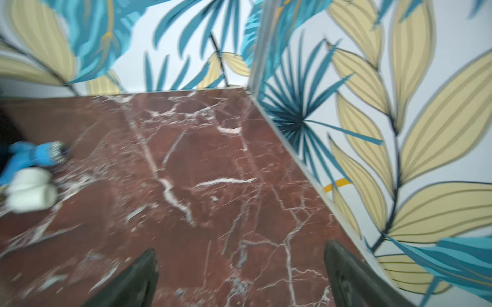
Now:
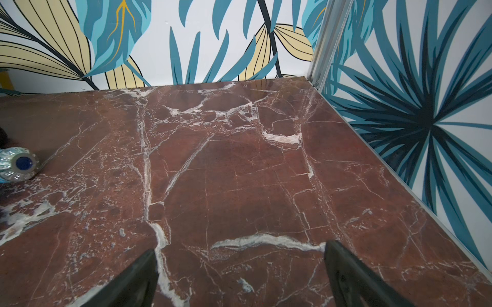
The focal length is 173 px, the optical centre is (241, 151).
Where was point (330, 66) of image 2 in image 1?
[260, 81]
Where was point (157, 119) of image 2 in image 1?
[144, 120]
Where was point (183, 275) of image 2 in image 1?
[183, 198]
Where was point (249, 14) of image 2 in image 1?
[204, 44]
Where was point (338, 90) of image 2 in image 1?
[265, 98]
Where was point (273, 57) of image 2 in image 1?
[222, 73]
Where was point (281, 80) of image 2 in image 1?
[228, 90]
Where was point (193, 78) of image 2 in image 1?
[162, 87]
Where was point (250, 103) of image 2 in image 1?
[208, 108]
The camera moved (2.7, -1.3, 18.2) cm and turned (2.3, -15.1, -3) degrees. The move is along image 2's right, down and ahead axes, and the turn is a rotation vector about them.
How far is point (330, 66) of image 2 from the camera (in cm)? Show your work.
In image 1: (260, 81)
Lens distortion: small, but non-square pixels can throw off triangulation
Depth by eye ≈ 42.5 cm
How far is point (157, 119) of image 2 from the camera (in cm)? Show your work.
In image 1: (144, 120)
Lens distortion: small
Without the rotation = (144, 120) rotated by (-2.3, 15.1, 3) degrees = (199, 126)
Disparity in x = 199 − 157 = 42 px
Pixels from centre = 199 − 241 = -42 px
Depth = (focal length × move right − pixels from centre × move ahead) / disparity = (173 × 2.7 − (-42) × 18.2) / 42 = (467.1 − (-764.4)) / 42 = 1231.5 / 42 = 29.3 cm
